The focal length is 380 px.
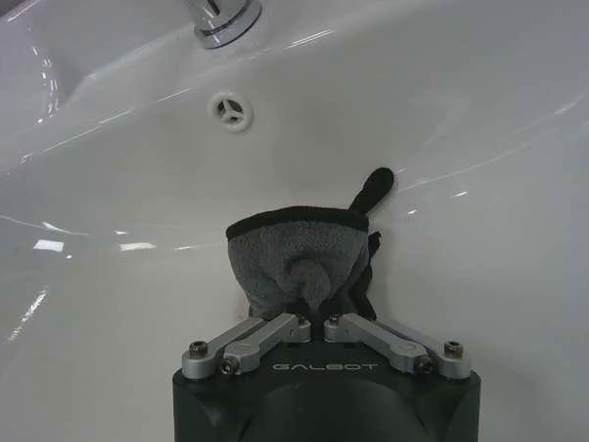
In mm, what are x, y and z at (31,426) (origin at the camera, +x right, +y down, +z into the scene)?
(-202, 159, 289)

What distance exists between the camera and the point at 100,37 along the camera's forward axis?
1.057ft

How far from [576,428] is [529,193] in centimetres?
11.7

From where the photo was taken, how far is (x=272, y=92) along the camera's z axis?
232 millimetres

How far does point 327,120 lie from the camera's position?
9.25 inches

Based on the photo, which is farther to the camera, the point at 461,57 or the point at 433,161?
the point at 433,161

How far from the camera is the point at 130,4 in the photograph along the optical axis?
0.30 meters

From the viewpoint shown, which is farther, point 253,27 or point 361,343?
point 253,27

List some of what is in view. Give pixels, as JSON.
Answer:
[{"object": "towel", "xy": [298, 259]}]

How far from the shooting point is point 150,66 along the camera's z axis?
0.968 feet

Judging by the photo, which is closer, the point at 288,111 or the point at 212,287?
the point at 288,111

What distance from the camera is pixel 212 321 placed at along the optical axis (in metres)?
0.28

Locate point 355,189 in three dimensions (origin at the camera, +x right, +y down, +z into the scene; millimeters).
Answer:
(42, -22, 262)

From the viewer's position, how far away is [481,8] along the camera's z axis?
0.18 m

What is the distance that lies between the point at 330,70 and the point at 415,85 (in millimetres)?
47

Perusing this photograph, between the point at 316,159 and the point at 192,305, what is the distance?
0.15m

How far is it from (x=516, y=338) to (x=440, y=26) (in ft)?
0.53

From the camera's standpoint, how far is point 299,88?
0.741 feet
